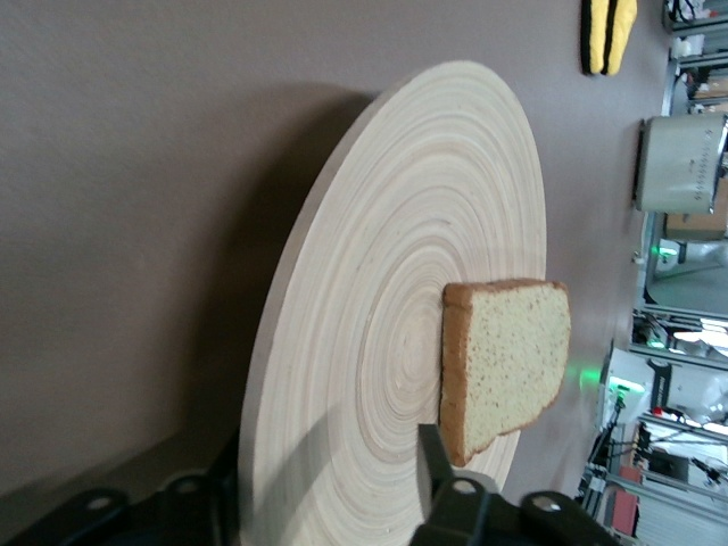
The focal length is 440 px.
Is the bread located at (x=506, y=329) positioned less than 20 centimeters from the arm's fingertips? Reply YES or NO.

YES

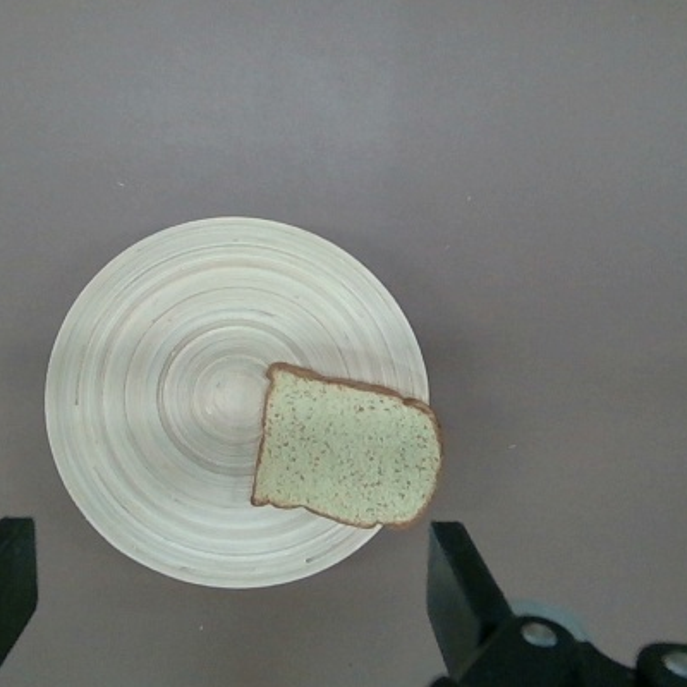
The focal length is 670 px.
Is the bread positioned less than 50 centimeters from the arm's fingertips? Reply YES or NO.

YES

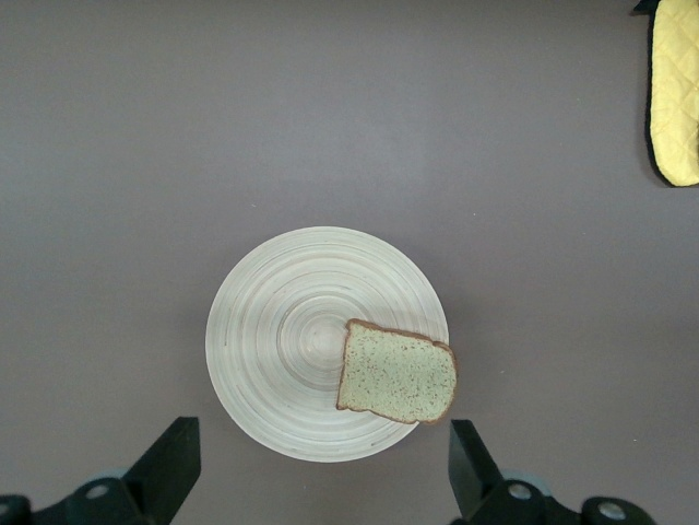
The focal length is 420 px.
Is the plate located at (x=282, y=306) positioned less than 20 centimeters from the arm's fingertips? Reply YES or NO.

NO

